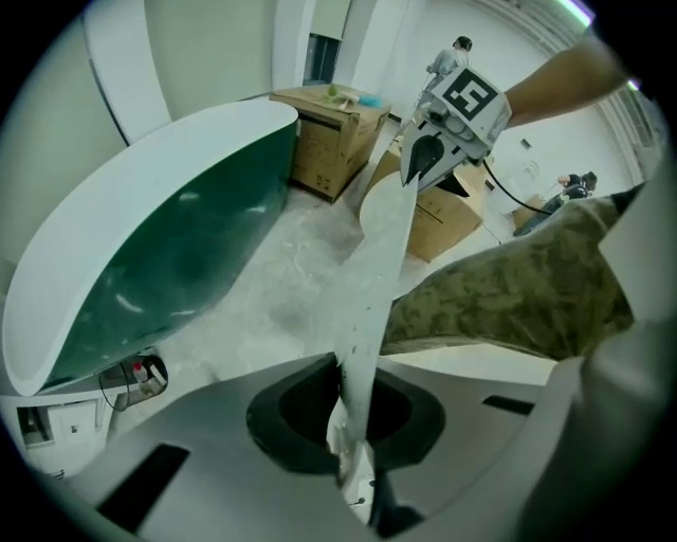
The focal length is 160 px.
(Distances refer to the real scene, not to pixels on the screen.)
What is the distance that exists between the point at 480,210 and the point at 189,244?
113.8 cm

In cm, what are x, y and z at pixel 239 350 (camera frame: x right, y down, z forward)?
(-43.6, 35.1, 59.9)

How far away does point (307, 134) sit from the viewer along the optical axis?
644 millimetres

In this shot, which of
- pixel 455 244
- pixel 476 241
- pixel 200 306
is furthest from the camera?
pixel 476 241

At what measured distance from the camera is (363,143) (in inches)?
29.55

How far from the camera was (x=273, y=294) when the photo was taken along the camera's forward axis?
2.383 ft

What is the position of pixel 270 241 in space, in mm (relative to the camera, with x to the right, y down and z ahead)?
(-370, -162, 822)

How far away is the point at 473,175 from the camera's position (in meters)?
0.710

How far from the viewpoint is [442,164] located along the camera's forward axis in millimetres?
183

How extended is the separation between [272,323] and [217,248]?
40.2 centimetres

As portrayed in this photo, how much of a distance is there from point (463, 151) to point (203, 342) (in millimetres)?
1018

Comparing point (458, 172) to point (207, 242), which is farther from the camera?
point (458, 172)

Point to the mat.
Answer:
(370, 307)

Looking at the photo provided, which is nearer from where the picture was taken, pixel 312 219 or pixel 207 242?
pixel 207 242

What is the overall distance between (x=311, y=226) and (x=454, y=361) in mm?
1184

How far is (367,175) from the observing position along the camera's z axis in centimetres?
124.5

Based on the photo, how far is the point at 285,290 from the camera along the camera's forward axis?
747mm

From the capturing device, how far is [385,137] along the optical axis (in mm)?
1734
